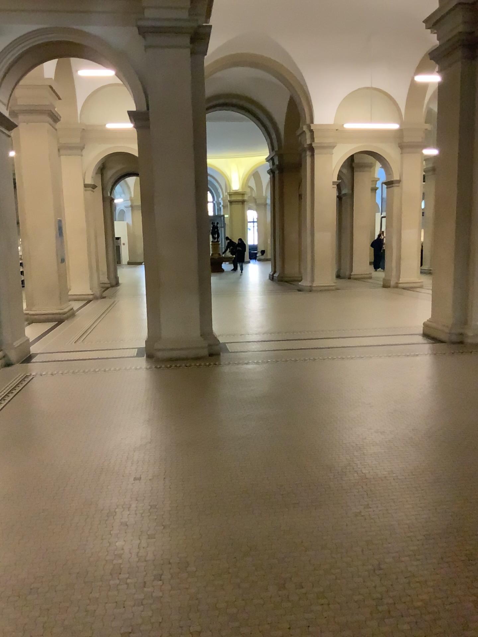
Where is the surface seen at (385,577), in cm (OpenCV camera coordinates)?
(67, 121, 240)

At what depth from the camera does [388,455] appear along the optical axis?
3695 millimetres

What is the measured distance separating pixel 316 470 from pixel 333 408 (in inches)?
49.0

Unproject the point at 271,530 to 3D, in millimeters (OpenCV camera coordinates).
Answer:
(177, 1160, 2801)

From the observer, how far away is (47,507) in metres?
3.09

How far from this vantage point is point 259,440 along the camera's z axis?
4.02m

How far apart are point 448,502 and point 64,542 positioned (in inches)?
83.8

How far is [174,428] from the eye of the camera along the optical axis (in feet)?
14.1

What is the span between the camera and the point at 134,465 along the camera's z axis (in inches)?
143

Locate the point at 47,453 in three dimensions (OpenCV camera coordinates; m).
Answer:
(-1.40, 1.04, 3.86)

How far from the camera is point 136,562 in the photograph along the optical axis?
2543 millimetres

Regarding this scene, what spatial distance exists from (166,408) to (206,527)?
2012mm

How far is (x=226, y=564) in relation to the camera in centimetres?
251

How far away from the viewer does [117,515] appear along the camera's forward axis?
9.78 ft

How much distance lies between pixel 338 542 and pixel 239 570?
54 cm

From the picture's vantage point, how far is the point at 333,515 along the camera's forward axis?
2934 mm
